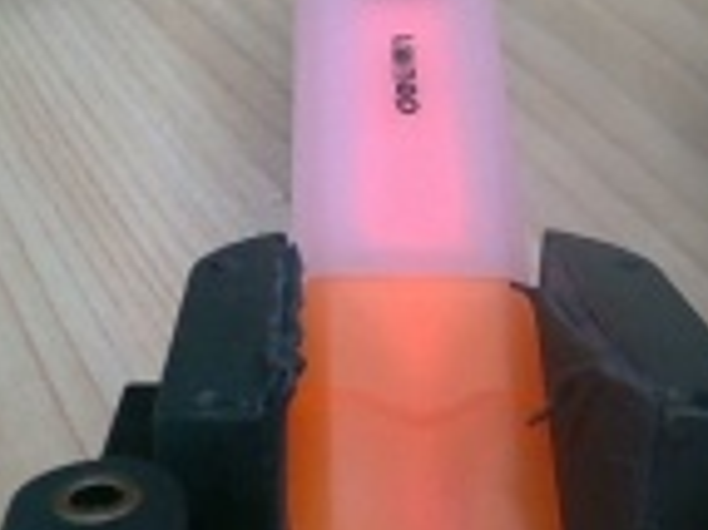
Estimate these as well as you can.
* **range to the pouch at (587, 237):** can't see any pouch
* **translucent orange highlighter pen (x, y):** (403, 240)
